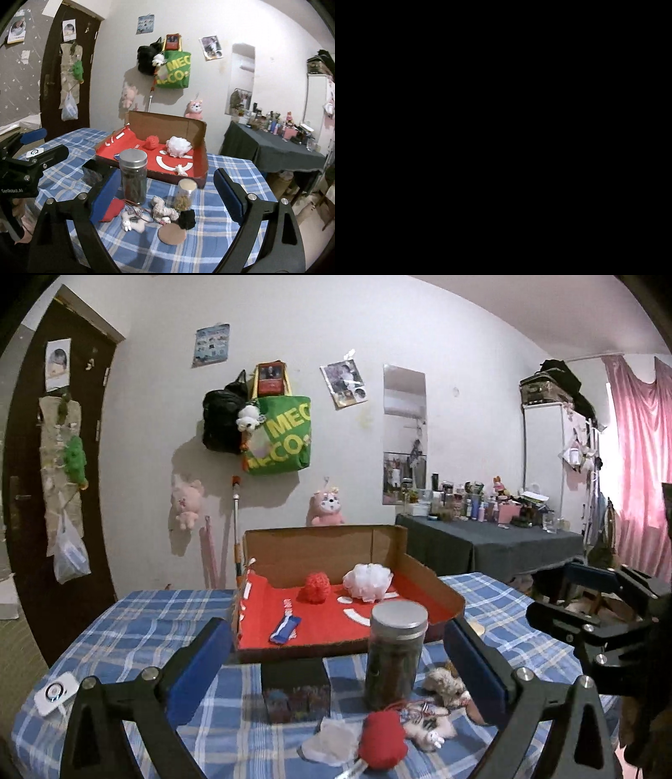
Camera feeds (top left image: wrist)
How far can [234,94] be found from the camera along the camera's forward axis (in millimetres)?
1226

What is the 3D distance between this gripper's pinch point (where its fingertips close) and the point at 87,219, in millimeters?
93

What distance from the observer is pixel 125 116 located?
0.581 meters

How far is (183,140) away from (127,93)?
1.090 metres

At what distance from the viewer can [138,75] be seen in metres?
1.359

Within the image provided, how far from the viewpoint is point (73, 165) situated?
346 mm

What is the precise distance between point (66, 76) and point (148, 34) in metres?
1.051

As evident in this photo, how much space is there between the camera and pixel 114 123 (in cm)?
160.4

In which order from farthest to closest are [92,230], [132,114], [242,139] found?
[242,139] > [132,114] > [92,230]

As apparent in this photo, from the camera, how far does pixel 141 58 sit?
108.3 cm

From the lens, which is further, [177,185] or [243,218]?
[177,185]

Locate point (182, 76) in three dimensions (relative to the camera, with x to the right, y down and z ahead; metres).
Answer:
(0.149, -0.523, 1.097)

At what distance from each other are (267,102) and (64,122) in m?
2.414

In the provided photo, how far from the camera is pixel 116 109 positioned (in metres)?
1.543

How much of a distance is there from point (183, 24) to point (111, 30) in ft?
3.161

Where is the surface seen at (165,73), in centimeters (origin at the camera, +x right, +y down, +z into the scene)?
(-1.2, -56.4, 112.8)

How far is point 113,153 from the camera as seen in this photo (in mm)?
448

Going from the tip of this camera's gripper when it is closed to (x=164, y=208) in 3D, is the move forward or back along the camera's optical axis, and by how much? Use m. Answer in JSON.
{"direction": "forward", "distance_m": 0.101}

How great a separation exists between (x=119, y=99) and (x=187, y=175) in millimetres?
1390

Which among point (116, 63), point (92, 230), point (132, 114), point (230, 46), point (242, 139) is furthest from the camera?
point (116, 63)

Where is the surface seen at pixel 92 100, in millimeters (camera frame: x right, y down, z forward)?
(-1038, -470, 1573)

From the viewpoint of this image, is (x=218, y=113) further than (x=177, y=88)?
Yes

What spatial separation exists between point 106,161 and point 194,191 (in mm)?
281

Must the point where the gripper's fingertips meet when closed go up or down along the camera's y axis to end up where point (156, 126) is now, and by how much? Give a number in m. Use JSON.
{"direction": "up", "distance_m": 0.071}

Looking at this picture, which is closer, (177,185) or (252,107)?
(177,185)

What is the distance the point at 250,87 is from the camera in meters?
1.157

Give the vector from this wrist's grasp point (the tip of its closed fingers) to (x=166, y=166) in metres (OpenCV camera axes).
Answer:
(0.002, 0.076, 0.307)
